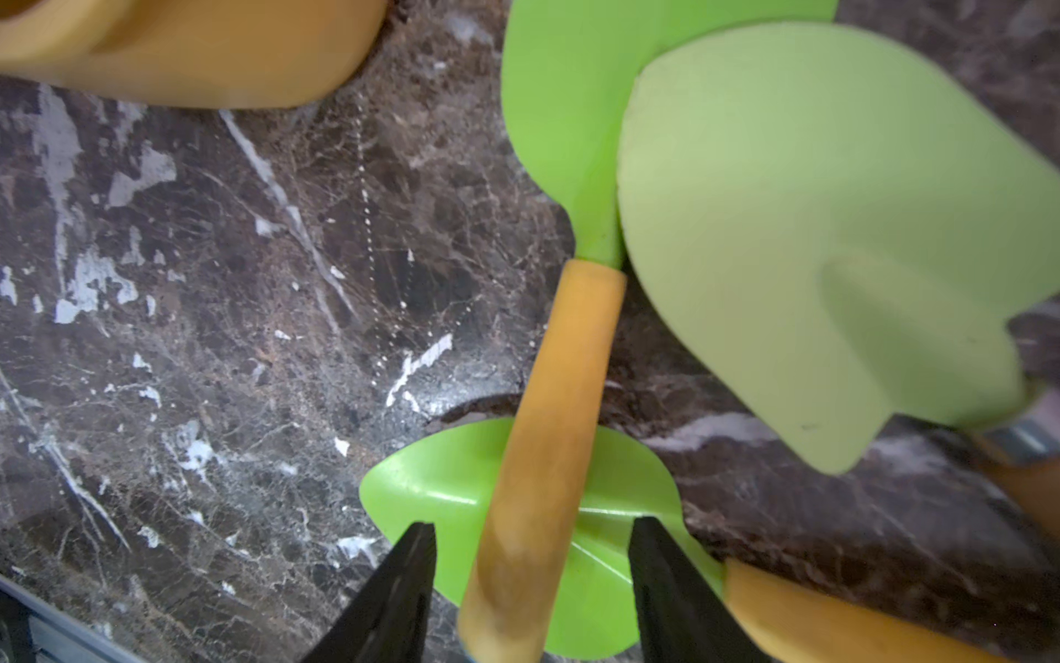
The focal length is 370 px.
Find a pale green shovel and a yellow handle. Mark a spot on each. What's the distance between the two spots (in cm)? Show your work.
Pale green shovel: pixel (804, 201), depth: about 8.5 cm
Yellow handle: pixel (550, 401), depth: about 9.2 cm
Offset in the image plane: about 7.2 cm
Depth offset = 9.2 - 8.5 = 0.7 cm
Straight-line distance = sqrt(offset in the image plane^2 + depth offset^2) = sqrt(7.2^2 + 0.7^2) = 7.2 cm
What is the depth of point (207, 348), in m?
0.161
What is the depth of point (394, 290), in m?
0.129
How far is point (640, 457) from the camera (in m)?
0.112
